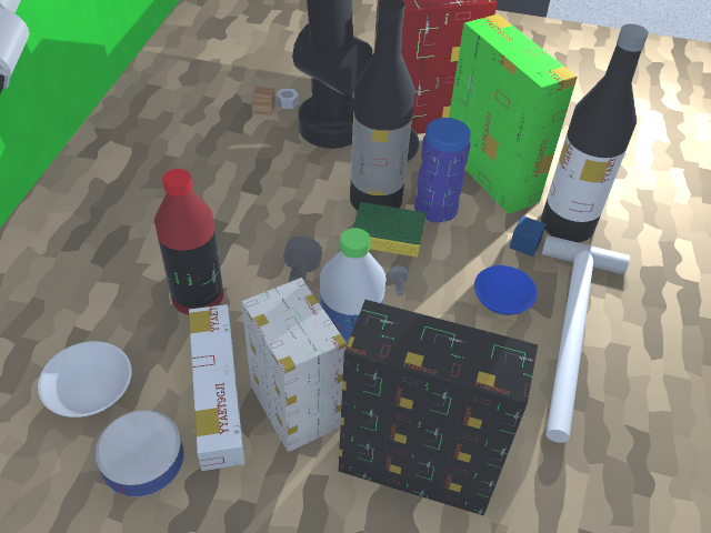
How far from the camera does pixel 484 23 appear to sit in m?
1.010

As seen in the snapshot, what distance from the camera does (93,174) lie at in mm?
1093

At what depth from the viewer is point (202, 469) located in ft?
2.577

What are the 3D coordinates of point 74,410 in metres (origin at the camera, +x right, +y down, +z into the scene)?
(-0.307, 0.157, 0.824)

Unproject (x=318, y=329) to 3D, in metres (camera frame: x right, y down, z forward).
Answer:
(-0.036, 0.061, 0.726)

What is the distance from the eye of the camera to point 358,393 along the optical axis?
0.675m

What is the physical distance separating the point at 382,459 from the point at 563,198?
1.474 feet

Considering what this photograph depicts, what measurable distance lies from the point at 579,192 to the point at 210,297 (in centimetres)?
48.8

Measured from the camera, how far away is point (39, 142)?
118.9cm

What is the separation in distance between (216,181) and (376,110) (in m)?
0.291

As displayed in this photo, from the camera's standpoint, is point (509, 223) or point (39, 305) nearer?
point (39, 305)

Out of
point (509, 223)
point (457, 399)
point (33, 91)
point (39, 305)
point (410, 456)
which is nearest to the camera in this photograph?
point (457, 399)

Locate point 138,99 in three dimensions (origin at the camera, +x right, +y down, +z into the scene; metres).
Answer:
(-0.352, -0.271, 1.220)

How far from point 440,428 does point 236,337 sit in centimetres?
32.6

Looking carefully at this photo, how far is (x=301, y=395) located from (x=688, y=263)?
59.1 cm

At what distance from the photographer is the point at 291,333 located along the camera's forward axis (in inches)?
28.40

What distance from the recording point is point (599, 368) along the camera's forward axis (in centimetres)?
89.8

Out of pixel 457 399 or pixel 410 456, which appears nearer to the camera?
pixel 457 399

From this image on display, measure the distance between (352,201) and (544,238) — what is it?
27.2cm

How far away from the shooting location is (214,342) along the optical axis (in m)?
0.852

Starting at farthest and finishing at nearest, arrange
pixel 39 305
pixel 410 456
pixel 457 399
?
pixel 39 305 → pixel 410 456 → pixel 457 399

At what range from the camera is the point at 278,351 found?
0.707 meters

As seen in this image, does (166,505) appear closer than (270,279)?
Yes
